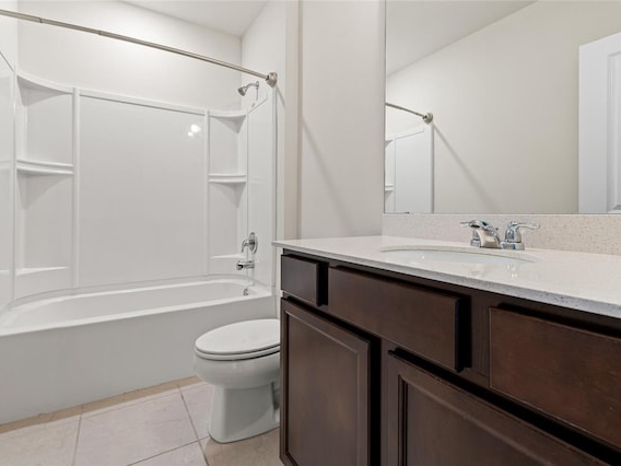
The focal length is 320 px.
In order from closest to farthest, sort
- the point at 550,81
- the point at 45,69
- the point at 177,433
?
the point at 550,81, the point at 177,433, the point at 45,69

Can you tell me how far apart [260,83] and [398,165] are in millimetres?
1547

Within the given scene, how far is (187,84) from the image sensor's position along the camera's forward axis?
108 inches

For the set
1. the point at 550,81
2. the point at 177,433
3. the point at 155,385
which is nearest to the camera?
the point at 550,81

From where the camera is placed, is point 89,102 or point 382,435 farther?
point 89,102

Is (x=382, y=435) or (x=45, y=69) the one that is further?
(x=45, y=69)

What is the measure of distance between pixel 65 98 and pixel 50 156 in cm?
43

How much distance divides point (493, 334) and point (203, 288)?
257 centimetres

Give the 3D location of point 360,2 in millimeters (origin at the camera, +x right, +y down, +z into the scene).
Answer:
(247, -1133, 1549)

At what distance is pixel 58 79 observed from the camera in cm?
229

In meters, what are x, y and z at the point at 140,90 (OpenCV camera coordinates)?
(-1.36, -1.15, 2.58)

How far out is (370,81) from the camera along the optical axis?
1508mm

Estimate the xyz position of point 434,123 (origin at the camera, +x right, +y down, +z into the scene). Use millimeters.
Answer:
(492, -435, 1235)

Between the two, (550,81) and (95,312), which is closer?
(550,81)

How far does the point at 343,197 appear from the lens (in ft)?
5.46

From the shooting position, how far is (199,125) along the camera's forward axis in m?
2.80

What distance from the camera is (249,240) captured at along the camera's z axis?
8.08 feet

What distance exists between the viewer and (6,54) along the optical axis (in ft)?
6.14

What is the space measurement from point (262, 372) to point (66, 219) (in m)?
1.94

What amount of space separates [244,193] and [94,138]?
1165 mm

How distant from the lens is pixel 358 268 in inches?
31.6

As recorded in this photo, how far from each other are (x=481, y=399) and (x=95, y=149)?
2.83 metres

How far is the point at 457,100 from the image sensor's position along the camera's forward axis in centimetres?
116
